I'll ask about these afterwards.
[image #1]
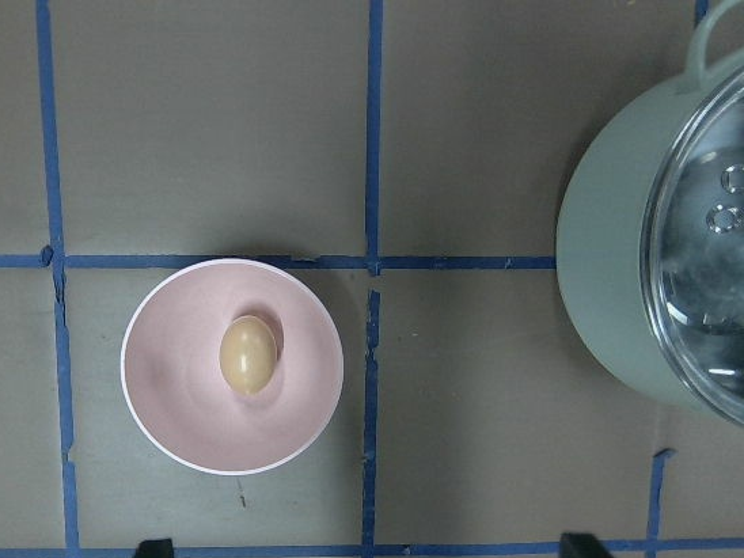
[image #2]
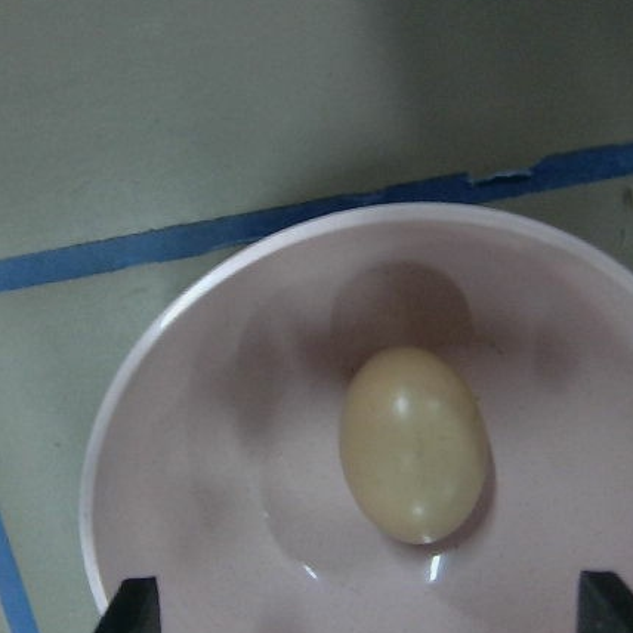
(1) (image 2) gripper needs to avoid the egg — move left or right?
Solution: left
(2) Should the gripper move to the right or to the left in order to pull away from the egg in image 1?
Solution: right
